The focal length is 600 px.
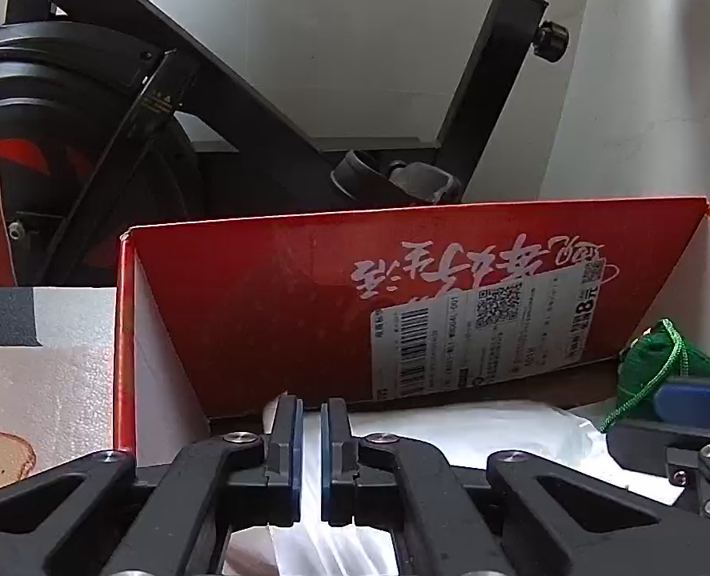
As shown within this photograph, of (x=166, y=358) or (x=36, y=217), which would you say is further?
(x=36, y=217)

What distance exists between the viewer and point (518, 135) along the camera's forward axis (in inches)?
43.98

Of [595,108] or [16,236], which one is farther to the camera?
[595,108]

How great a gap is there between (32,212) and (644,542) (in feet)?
2.782

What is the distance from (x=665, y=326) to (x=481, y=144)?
58.6 centimetres

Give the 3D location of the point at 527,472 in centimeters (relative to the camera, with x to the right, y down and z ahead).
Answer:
(2.9, 3.0, 9.2)

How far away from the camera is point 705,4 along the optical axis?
0.632m

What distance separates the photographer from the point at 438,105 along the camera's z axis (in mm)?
1038

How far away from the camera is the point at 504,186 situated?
119.2 centimetres

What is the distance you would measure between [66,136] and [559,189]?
34.93 inches

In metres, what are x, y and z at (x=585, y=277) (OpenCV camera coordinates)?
(0.122, -0.005, 0.301)

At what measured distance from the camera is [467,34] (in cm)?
96.0

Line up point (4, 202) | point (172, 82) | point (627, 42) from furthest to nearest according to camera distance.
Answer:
point (627, 42), point (4, 202), point (172, 82)

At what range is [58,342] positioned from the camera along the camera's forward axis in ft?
1.116

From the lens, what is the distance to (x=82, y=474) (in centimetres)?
8.5

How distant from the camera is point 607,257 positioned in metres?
0.299

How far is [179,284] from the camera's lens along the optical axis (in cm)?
23.7

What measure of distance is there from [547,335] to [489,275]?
0.217 feet

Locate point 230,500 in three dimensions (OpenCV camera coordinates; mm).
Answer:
(-21, 37, 97)

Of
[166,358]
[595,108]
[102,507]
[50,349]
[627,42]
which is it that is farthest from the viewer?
[595,108]

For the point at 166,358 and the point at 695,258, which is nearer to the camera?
the point at 166,358

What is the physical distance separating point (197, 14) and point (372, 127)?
369 mm

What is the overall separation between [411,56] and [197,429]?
873 millimetres
